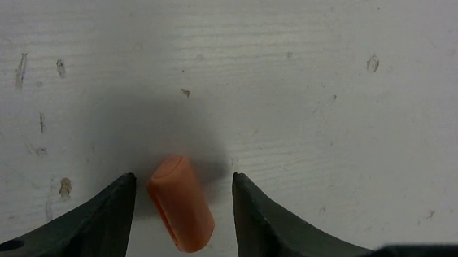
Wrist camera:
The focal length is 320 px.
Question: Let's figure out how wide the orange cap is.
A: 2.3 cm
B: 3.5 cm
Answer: A

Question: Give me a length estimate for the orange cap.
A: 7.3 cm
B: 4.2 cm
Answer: B

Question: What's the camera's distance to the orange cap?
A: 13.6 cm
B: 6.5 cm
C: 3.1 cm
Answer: A

